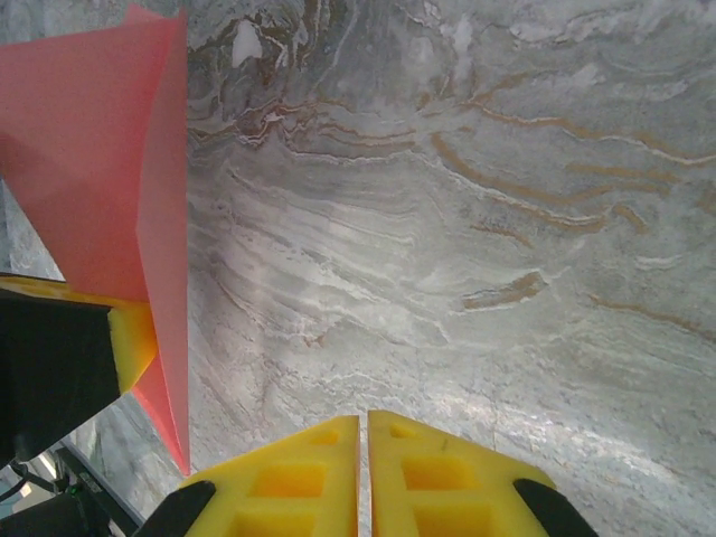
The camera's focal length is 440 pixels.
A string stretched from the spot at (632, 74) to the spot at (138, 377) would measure 18.6 centimeters.
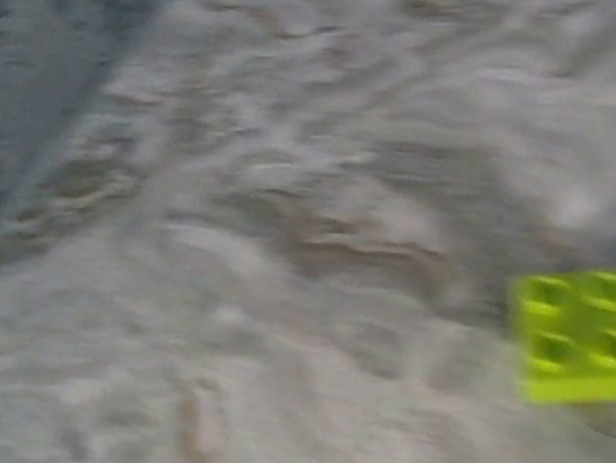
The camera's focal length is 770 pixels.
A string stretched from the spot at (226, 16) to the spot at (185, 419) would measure 16.2 centimeters.
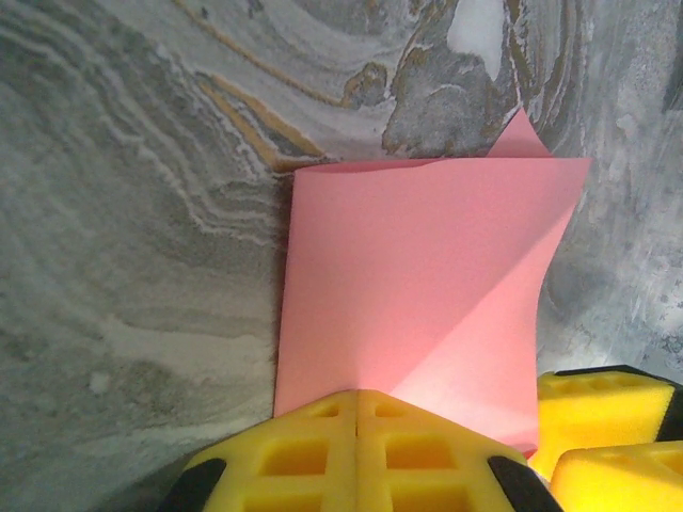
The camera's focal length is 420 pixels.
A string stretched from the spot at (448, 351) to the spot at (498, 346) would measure 2.5 centimeters.
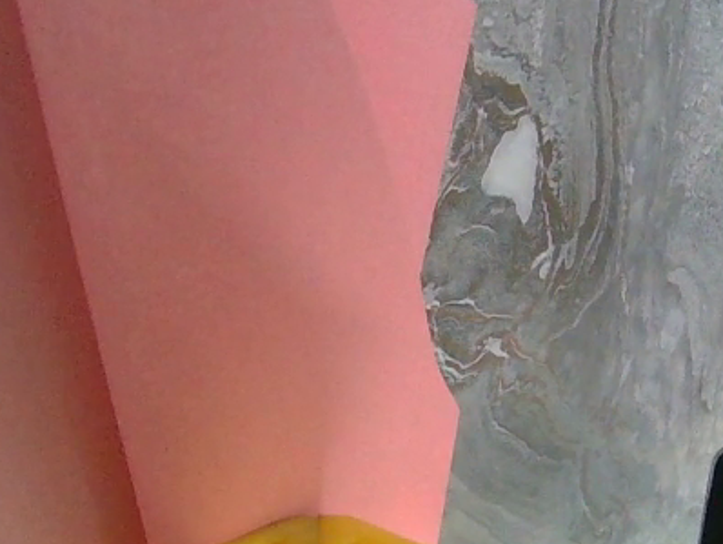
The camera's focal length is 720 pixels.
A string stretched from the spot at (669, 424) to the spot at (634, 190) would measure 12.1 centimeters.
